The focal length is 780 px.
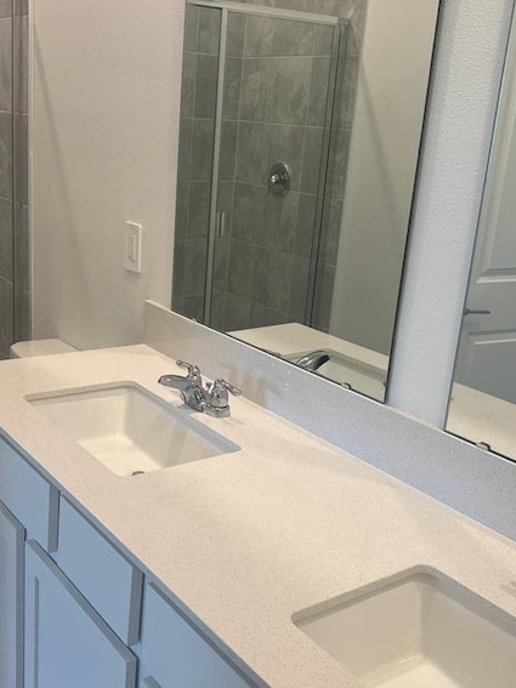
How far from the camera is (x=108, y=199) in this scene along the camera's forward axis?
2.23m

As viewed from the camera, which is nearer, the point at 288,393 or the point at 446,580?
the point at 446,580

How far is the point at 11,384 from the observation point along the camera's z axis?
1.75m

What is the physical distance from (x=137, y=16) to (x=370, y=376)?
46.5 inches

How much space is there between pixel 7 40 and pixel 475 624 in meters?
2.36

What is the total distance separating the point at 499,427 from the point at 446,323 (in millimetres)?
199

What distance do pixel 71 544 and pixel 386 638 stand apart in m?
0.56

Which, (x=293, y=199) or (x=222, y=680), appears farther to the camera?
(x=293, y=199)

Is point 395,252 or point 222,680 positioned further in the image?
point 395,252

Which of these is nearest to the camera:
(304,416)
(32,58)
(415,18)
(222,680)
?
(222,680)

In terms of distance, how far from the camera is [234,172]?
1833 millimetres

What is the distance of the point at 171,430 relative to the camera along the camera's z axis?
1721 mm

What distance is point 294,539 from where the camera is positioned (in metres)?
1.19

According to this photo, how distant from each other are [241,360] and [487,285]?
688mm

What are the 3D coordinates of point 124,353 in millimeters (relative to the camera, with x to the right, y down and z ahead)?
(-356, 26, 2063)

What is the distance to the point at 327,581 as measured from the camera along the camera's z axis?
3.54ft

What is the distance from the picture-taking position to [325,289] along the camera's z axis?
160cm

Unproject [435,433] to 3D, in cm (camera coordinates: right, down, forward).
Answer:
(30, 16, 135)

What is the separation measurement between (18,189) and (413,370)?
1758 mm

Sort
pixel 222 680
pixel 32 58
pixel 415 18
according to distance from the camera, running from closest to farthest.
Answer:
pixel 222 680, pixel 415 18, pixel 32 58

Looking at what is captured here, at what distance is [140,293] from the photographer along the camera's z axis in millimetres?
2172

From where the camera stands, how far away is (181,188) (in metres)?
1.96

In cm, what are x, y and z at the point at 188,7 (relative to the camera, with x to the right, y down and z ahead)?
(-16, -79, 185)
